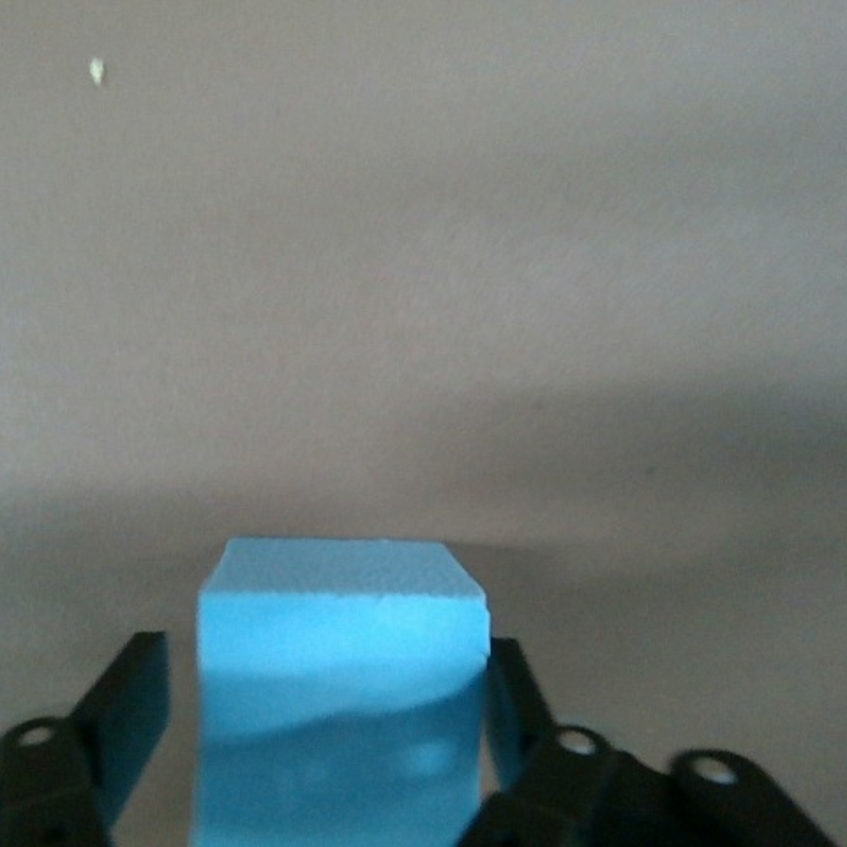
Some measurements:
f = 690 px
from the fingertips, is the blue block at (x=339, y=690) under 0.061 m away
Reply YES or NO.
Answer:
YES.
